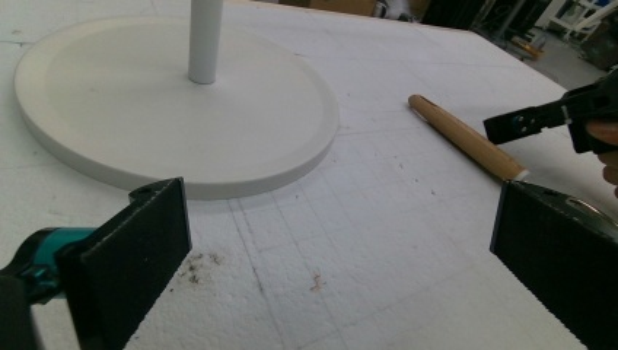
Prompt: Depth-wise, pixel (417, 225) or pixel (350, 24): which comes first?
Response: Pixel (417, 225).

Prompt: Depth-wise, pixel (472, 117) or pixel (212, 309): which comes first?
Response: Pixel (212, 309).

Prompt: Depth-wise, pixel (99, 120) or pixel (545, 222): which comes first?
Response: Pixel (545, 222).

Prompt: pixel (292, 91) further than 0.1 meters from cam
Response: Yes.

Prompt: Can you measure pixel (212, 309) to pixel (99, 120)?
Response: 0.126 meters.

Prompt: distance pixel (350, 24) and pixel (292, 91)
Response: 0.289 meters.

Prompt: Can you estimate how far pixel (545, 222) is from pixel (417, 225)?
Response: 0.134 meters.

